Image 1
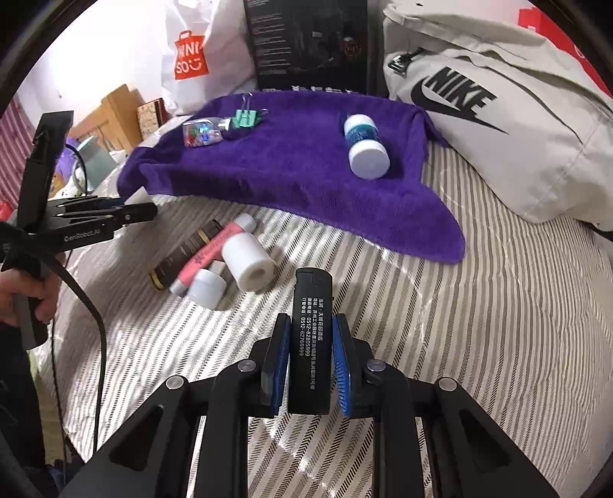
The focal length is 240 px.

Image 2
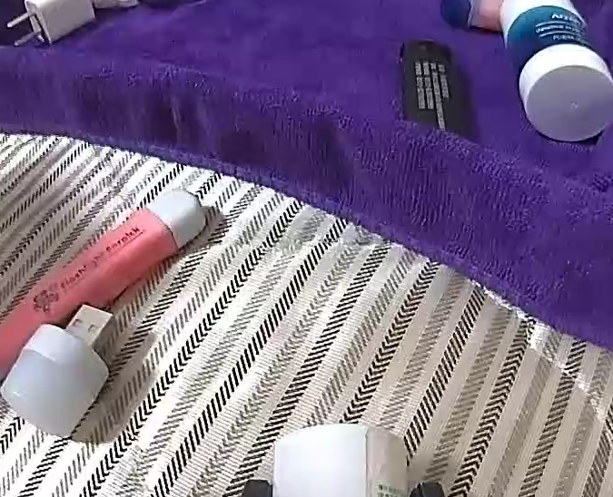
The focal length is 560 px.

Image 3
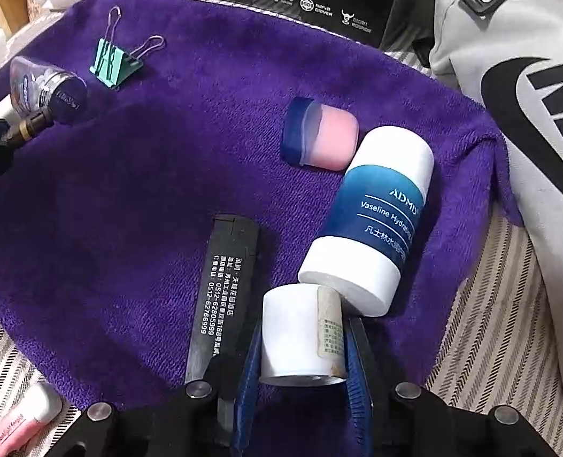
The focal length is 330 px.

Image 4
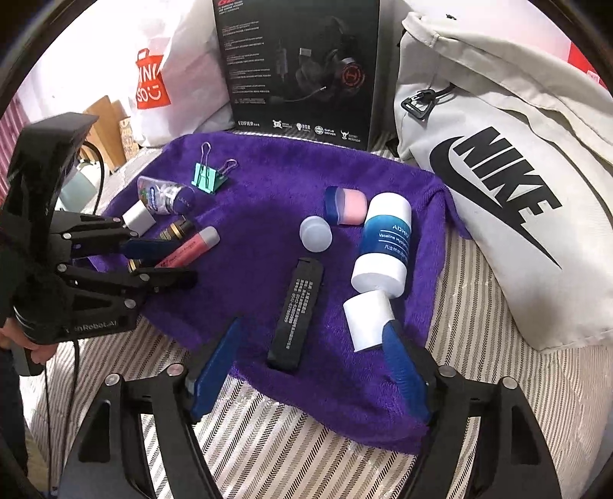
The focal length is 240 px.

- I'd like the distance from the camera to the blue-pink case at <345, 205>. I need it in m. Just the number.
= 0.188
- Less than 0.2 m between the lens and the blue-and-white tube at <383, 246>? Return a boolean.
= true
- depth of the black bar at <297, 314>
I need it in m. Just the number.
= 0.147
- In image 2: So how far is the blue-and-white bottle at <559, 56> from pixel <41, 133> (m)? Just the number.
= 0.204
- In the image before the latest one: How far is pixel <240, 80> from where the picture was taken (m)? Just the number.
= 0.187
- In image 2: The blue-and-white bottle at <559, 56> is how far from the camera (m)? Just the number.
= 0.174
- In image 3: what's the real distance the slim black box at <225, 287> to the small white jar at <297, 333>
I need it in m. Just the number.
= 0.037
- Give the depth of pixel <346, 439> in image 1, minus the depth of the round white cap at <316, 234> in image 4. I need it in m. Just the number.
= -0.065
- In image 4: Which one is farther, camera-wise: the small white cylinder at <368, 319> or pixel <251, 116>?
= pixel <251, 116>
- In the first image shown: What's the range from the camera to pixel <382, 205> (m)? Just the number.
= 0.148
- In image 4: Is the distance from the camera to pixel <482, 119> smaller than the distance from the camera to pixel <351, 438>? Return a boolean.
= false
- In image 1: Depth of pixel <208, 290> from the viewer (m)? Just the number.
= 0.145
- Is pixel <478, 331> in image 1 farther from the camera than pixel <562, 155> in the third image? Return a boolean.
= true
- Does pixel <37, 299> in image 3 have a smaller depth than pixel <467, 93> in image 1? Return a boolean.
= true
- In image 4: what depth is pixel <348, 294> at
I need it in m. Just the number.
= 0.165
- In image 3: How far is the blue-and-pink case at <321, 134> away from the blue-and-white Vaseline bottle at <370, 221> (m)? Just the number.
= 0.057
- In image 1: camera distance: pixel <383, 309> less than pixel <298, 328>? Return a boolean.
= false
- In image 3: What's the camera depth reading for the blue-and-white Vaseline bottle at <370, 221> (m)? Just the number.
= 0.110
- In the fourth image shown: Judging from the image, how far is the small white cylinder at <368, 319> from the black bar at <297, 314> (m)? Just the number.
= 0.045
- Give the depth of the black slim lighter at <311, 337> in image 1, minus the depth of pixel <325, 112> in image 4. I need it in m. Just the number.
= -0.138
